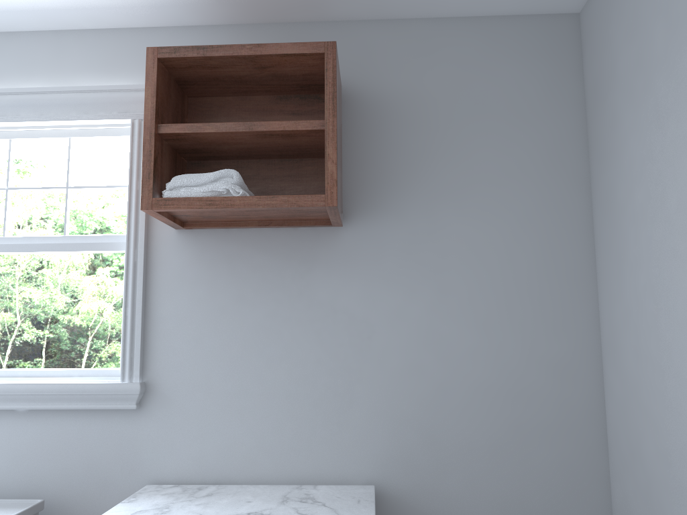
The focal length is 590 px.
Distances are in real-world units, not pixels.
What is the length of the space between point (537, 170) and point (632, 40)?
554 millimetres

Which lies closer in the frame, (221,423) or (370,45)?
(221,423)

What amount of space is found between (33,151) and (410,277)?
1473 cm

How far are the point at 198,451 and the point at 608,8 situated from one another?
215 centimetres

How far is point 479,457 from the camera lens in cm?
214

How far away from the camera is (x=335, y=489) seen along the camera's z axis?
2.07 m

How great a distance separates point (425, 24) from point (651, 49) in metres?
0.90

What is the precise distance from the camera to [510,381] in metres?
2.17

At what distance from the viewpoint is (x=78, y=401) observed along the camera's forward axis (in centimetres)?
220

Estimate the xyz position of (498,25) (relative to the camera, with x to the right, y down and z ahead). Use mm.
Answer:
(614, -916, 2350)

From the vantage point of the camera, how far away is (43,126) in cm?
241

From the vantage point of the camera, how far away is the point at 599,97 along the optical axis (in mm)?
2155

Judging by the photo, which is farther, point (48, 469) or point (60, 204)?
point (60, 204)

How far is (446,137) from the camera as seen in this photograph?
2.30 meters

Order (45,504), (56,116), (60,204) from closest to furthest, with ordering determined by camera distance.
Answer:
(45,504), (56,116), (60,204)

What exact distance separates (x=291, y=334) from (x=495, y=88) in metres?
1.23

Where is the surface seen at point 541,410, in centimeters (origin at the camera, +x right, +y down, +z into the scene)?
(71, 55, 215)

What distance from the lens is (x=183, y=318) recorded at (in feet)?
7.40

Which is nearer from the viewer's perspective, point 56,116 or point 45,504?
point 45,504

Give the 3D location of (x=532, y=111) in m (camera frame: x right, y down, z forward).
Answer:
(0.73, -0.56, 2.30)

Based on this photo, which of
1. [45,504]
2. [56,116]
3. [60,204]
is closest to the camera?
[45,504]

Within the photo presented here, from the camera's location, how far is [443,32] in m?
2.36

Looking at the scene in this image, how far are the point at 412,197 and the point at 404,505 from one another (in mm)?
1129
